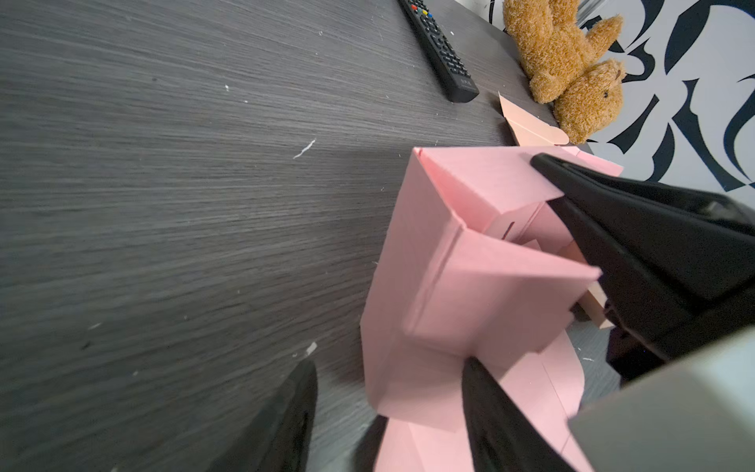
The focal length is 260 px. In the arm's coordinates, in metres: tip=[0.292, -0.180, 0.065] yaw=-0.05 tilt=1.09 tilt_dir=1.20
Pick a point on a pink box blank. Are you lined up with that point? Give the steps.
Pink box blank: pixel (468, 294)
Spot straight below the gripper: (330, 382)
Error right in the picture ≈ 0.005 m
Error up in the picture ≈ 0.019 m
Picture right, in the arm's axes = (cos(yaw), sin(yaw)) = (cos(-0.05), sin(-0.05)) = (0.999, -0.050)
Picture up, in the arm's axes = (-sin(yaw), cos(yaw)) = (0.050, 0.999)
Move = error right × picture right + error up × picture up = 0.005 × (0.999, -0.050) + 0.019 × (0.050, 0.999) = (0.006, 0.019) m
Target = tip + move = (0.292, -0.180) + (0.006, 0.019) = (0.298, -0.161) m
Distance to move = √(0.006² + 0.019²) = 0.01992 m
Lined up (within 0.02 m)? 0.01992 < 0.02, so yes
